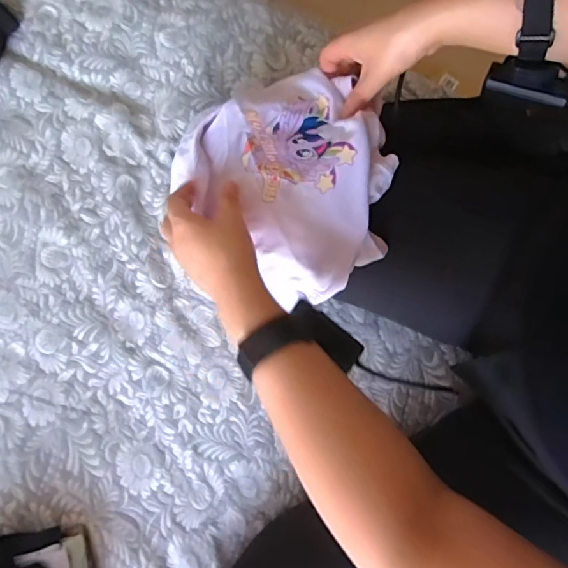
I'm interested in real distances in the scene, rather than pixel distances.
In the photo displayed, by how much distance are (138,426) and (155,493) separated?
0.073 m

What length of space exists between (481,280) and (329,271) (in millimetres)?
156

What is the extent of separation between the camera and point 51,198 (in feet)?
1.953

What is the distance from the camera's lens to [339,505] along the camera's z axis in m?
0.295

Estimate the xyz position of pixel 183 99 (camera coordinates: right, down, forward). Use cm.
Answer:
(-12.2, -22.8, 59.0)

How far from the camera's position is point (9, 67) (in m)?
0.600

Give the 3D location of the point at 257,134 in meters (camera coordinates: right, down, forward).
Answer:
(-0.026, -0.149, 0.480)

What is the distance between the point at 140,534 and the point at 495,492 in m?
0.369

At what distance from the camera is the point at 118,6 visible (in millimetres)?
597

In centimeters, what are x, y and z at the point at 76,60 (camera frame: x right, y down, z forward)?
(-25.5, -27.9, 59.9)

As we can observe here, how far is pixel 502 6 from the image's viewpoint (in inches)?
14.26

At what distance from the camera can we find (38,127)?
1.962 feet

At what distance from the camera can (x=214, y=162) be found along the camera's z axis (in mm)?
484

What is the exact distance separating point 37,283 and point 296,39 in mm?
431

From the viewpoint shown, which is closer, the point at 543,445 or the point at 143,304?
the point at 543,445

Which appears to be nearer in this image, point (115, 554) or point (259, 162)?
point (259, 162)

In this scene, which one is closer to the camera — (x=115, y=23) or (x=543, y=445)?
(x=543, y=445)

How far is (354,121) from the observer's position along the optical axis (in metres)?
0.446

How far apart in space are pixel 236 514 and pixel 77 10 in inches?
24.68

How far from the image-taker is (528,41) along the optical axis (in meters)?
0.374

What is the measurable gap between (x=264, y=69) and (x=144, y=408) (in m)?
0.425
